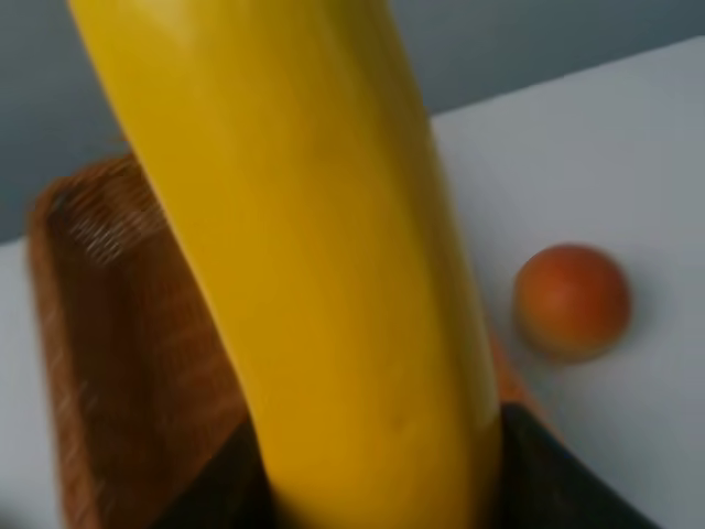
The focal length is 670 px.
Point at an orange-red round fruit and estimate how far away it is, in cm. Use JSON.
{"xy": [571, 289], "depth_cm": 36.5}
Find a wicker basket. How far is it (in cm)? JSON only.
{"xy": [148, 402], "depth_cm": 34.8}
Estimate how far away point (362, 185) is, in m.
0.075
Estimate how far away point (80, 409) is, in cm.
29.7
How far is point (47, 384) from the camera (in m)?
0.307
